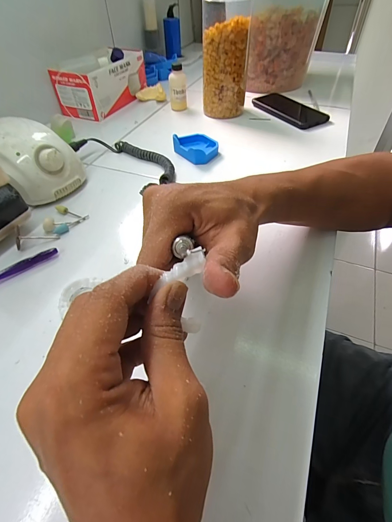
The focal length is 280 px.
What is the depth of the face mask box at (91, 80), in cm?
63.8
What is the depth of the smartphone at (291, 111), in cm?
60.6
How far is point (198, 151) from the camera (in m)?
0.475
